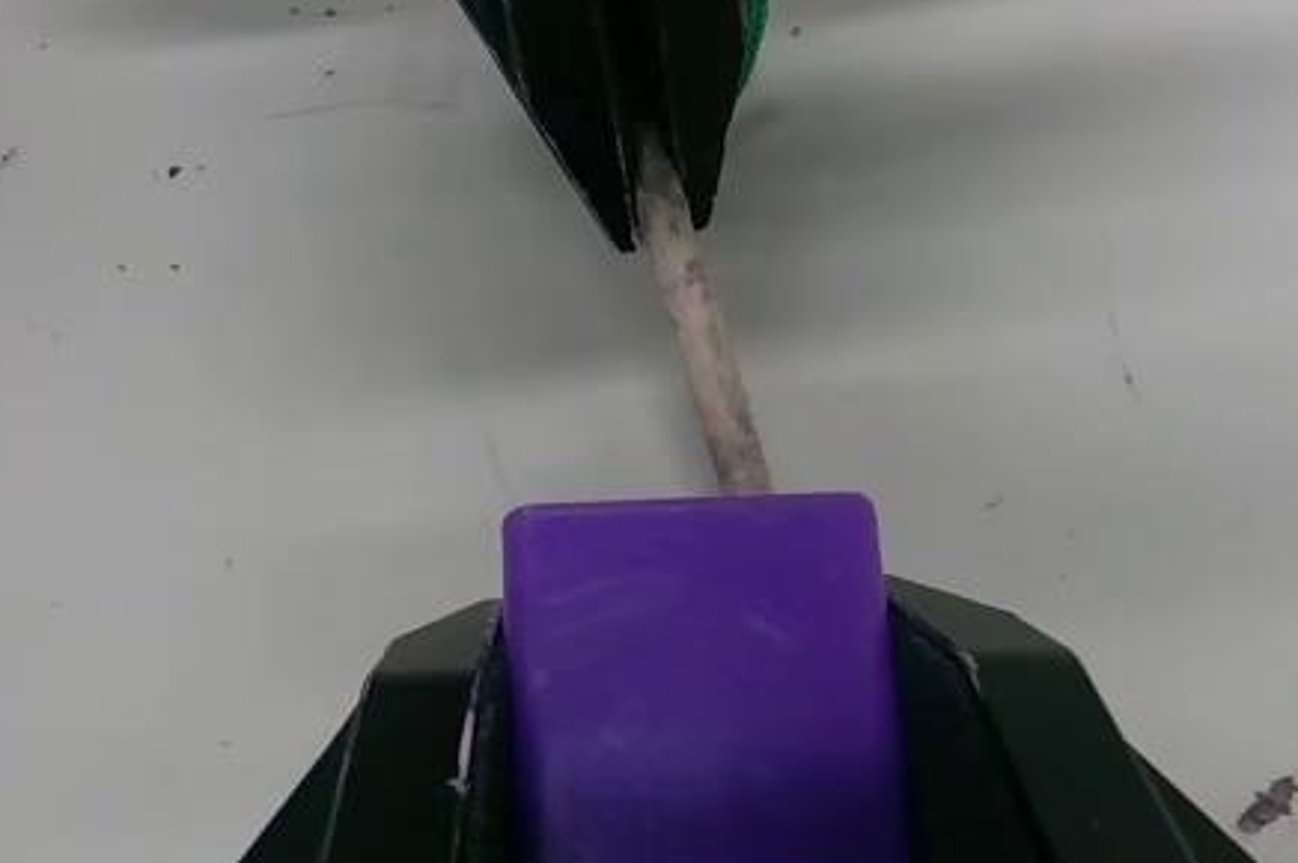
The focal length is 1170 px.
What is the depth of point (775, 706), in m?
0.080
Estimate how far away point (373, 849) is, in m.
0.065
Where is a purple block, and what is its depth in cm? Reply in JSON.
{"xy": [701, 700], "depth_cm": 8.0}
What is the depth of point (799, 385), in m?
0.117
